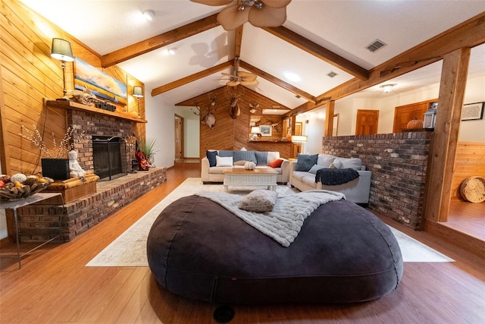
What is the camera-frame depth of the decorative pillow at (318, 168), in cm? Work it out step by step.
Opposite edges: (308, 171), (327, 166)
True span across the view: about 43.1 cm
Span in the image = sqrt((327 - 308)^2 + (171 - 166)^2) = 20 px
Focal length: about 200 px
Distance = focal length * true span / span in the image = 200 * 43.1 / 20 = 431.0 cm
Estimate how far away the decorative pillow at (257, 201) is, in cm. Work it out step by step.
Opposite edges: (241, 199), (275, 203)
True span across the view: about 29.9 cm
Span in the image = sqrt((275 - 241)^2 + (203 - 199)^2) = 34 px
Distance = focal length * true span / span in the image = 200 * 29.9 / 34 = 175.9 cm
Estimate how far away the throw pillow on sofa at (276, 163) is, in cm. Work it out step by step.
Opposite edges: (268, 163), (283, 161)
True span across the view: about 39.0 cm
Span in the image = sqrt((283 - 268)^2 + (163 - 161)^2) = 15 px
Distance = focal length * true span / span in the image = 200 * 39.0 / 15 = 520.0 cm
